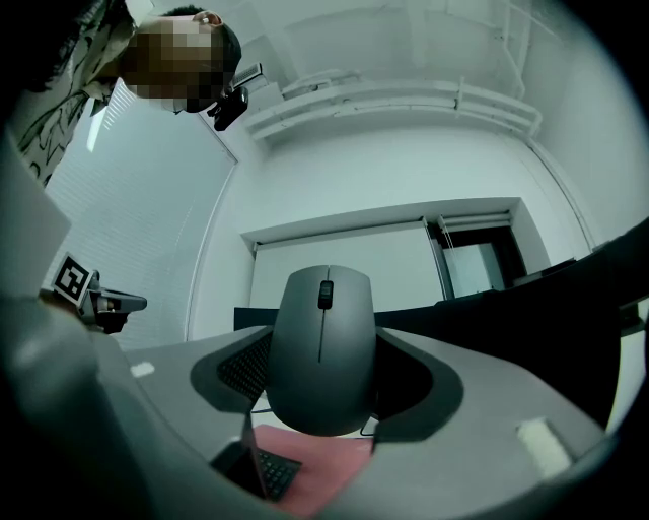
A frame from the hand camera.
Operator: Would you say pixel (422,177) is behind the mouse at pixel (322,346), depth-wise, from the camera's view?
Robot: yep
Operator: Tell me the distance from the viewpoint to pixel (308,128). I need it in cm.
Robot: Close to 153.0 cm.
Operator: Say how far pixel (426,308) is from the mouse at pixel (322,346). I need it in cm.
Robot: Around 31.0 cm, point to point.
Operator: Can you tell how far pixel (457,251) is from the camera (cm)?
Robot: The depth is 106.0 cm.
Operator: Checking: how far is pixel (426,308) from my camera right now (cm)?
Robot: It's about 29.1 cm away.
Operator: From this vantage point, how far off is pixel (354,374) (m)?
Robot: I'd estimate 0.078 m.
